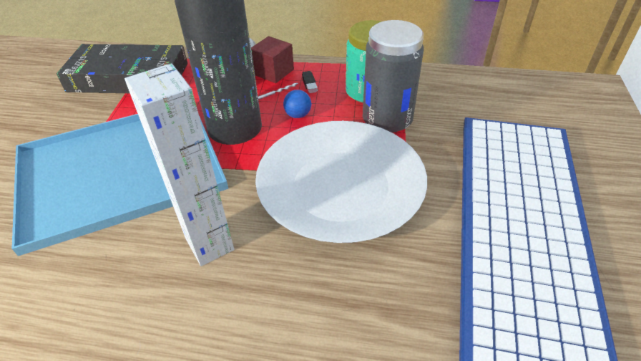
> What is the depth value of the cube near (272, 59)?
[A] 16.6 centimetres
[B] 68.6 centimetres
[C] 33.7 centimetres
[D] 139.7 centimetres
B
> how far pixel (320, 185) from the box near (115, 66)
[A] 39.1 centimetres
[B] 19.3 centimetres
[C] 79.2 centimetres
A
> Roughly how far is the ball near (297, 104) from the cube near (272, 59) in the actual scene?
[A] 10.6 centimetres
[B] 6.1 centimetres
A
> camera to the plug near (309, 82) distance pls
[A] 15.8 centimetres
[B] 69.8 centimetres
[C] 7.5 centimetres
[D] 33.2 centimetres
B
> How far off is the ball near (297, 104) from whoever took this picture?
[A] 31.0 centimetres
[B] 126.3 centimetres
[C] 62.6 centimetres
C
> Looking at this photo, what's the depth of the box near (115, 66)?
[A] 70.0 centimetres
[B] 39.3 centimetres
A
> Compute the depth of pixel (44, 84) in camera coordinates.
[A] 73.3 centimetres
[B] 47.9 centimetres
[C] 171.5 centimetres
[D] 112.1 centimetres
A
